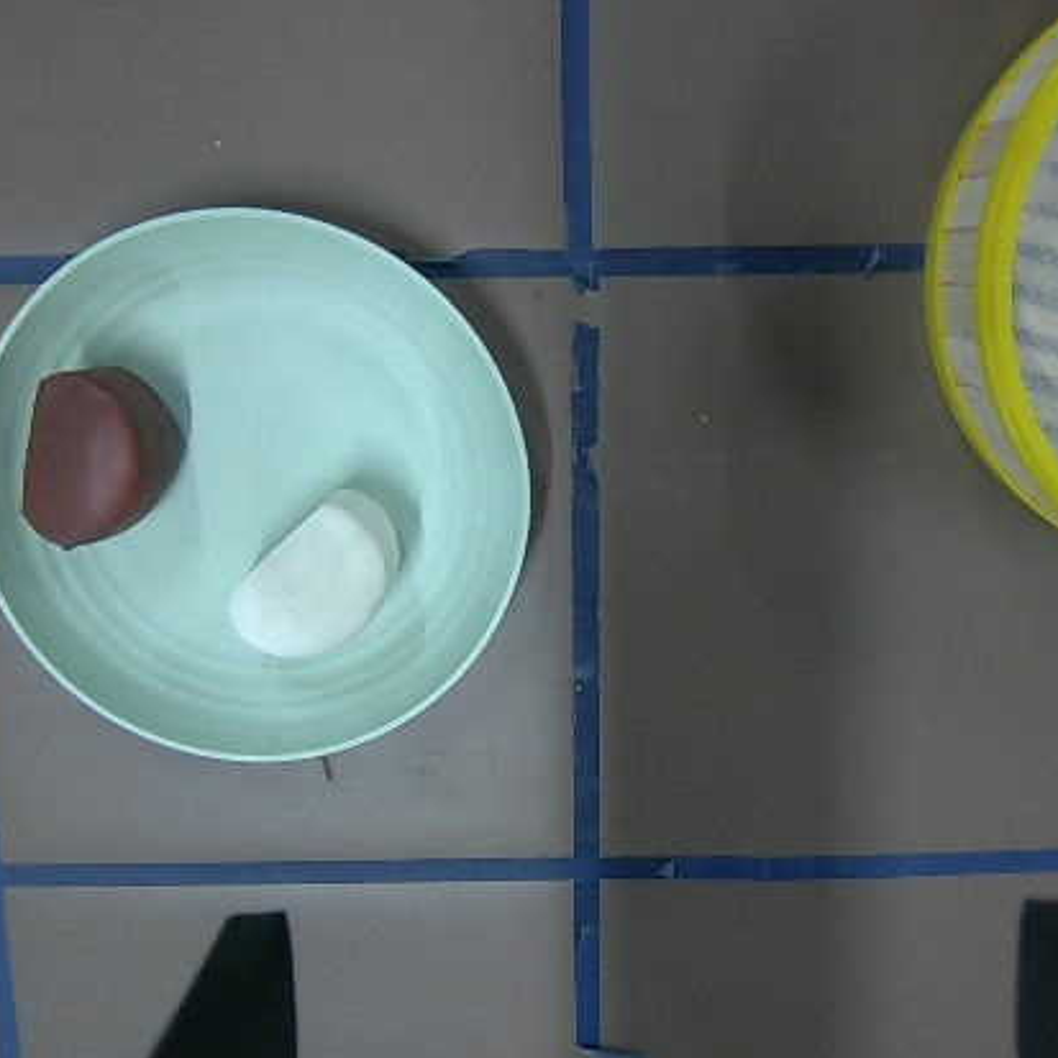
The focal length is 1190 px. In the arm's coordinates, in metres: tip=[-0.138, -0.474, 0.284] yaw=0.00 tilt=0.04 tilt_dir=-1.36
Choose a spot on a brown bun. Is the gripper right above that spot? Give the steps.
Brown bun: at (96, 457)
Spot straight below the gripper: (585, 545)
Gap right in the picture ~ -0.167 m
Gap up in the picture ~ 0.041 m
Picture right, in the arm's axes = (cos(yaw), sin(yaw)) = (cos(0.00), sin(0.00)) = (1.000, 0.000)
Picture up, in the arm's axes = (-sin(yaw), cos(yaw)) = (0.000, 1.000)
Move = gap right * picture right + gap up * picture up = -0.167 * (1.000, 0.000) + 0.041 * (0.000, 1.000) = (-0.167, 0.041) m
New position = tip + move = (-0.138, -0.474) + (-0.167, 0.041) = (-0.305, -0.433) m
Length of the move = sqrt((-0.167)**2 + 0.041**2) = 0.172 m
Lined up (within 0.02 m)? 0.172 >= 0.02, so no
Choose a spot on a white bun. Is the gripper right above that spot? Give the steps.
White bun: at (321, 572)
Spot straight below the gripper: (585, 545)
Gap right in the picture ~ -0.092 m
Gap up in the picture ~ -0.001 m
Picture right, in the arm's axes = (cos(yaw), sin(yaw)) = (cos(0.00), sin(0.00)) = (1.000, 0.000)
Picture up, in the arm's axes = (-sin(yaw), cos(yaw)) = (0.000, 1.000)
Move = gap right * picture right + gap up * picture up = -0.092 * (1.000, 0.000) + (-0.001) * (0.000, 1.000) = (-0.092, -0.001) m
New position = tip + move = (-0.138, -0.474) + (-0.092, -0.001) = (-0.230, -0.475) m
Length of the move = sqrt((-0.092)**2 + (-0.001)**2) = 0.092 m
Lined up (within 0.02 m)? 0.092 >= 0.02, so no
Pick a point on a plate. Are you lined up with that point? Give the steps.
Plate: at (321, 331)
Spot straight below the gripper: (585, 545)
Gap right in the picture ~ -0.095 m
Gap up in the picture ~ 0.081 m
Picture right, in the arm's axes = (cos(yaw), sin(yaw)) = (cos(0.00), sin(0.00)) = (1.000, 0.000)
Picture up, in the arm's axes = (-sin(yaw), cos(yaw)) = (0.000, 1.000)
Move = gap right * picture right + gap up * picture up = -0.095 * (1.000, 0.000) + 0.081 * (0.000, 1.000) = (-0.095, 0.081) m
New position = tip + move = (-0.138, -0.474) + (-0.095, 0.081) = (-0.233, -0.393) m
Length of the move = sqrt((-0.095)**2 + 0.081**2) = 0.125 m
Lined up (within 0.02 m)? 0.125 >= 0.02, so no
